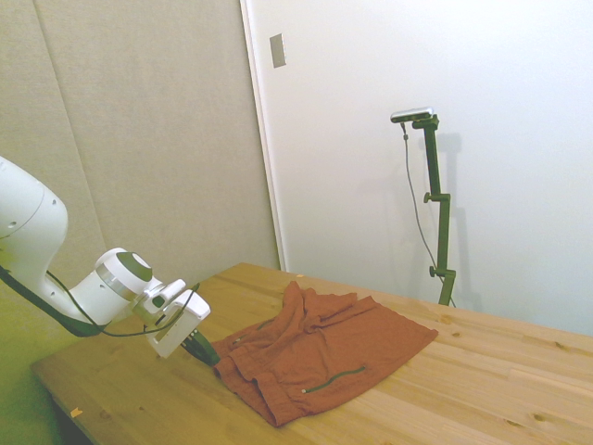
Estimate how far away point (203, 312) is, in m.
0.77
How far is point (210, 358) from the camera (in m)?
0.81
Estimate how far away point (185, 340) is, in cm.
81.5
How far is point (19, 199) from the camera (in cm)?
48.9
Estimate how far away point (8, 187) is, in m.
0.48
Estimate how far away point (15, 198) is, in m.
0.48
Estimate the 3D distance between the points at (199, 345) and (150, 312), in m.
0.13
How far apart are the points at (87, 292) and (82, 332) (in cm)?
7.3
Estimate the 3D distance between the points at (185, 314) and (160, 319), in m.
0.07
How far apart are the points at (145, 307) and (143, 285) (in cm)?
7.5
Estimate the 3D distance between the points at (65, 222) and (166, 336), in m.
0.37
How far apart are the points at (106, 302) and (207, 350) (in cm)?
23.9
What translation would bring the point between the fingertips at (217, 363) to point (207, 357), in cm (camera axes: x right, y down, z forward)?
-2.0, -1.9, -1.3
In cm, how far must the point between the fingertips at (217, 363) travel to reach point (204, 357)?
3.3
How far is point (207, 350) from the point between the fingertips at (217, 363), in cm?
4.1
